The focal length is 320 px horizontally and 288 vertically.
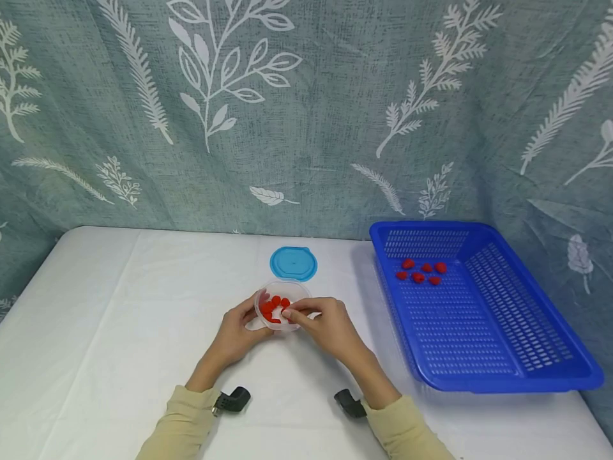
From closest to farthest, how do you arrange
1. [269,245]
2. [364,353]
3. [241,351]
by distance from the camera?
[364,353] → [241,351] → [269,245]

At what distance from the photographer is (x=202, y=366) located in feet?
1.526

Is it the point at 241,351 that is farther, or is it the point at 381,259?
the point at 381,259

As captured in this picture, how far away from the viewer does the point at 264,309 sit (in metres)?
0.577

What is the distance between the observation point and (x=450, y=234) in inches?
27.87

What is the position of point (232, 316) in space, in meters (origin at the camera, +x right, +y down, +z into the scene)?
(-0.124, 0.162, 0.521)

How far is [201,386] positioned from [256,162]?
0.403 metres

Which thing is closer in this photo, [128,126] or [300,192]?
[128,126]

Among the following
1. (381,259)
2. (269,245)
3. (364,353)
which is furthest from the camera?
(269,245)

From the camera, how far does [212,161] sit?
54.6 centimetres

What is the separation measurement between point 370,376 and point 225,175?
42.6 centimetres

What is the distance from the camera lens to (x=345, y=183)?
62.2cm

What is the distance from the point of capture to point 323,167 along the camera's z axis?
58.7cm

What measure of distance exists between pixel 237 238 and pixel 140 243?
22.0 centimetres

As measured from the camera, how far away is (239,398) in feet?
1.522

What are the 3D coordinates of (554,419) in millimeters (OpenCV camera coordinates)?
(380, 326, 536)

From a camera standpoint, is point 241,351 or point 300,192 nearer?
point 241,351

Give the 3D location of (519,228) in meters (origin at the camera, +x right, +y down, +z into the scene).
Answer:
(0.413, -0.003, 0.672)

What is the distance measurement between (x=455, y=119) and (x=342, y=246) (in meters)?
0.356

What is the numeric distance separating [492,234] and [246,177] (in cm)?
50.8

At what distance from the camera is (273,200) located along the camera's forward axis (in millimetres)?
626

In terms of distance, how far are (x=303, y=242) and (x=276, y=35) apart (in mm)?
457

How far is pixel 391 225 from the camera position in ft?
2.205
